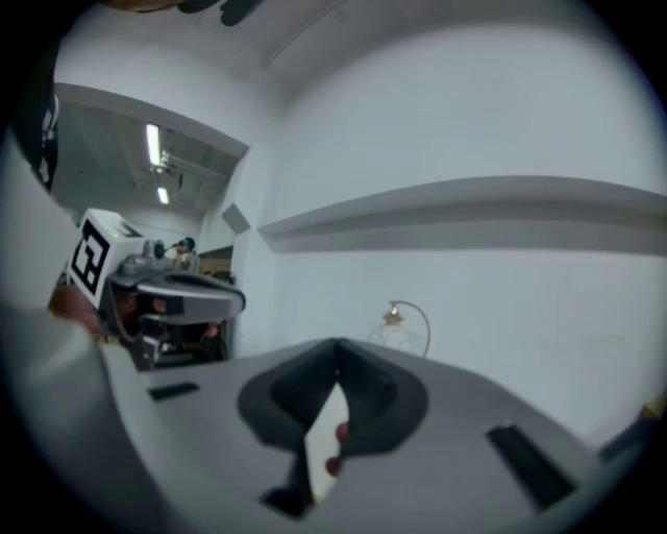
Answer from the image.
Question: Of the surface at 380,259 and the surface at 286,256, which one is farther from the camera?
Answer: the surface at 286,256

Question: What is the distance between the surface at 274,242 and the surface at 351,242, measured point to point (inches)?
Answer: 25.5 inches

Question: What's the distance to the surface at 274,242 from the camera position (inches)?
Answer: 42.2 inches

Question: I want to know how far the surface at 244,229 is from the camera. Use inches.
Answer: 40.4 inches

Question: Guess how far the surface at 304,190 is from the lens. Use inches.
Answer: 26.4 inches

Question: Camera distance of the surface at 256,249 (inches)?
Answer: 38.6 inches

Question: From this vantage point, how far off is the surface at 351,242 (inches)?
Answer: 26.4 inches

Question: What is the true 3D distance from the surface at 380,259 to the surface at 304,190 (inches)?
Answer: 17.8 inches

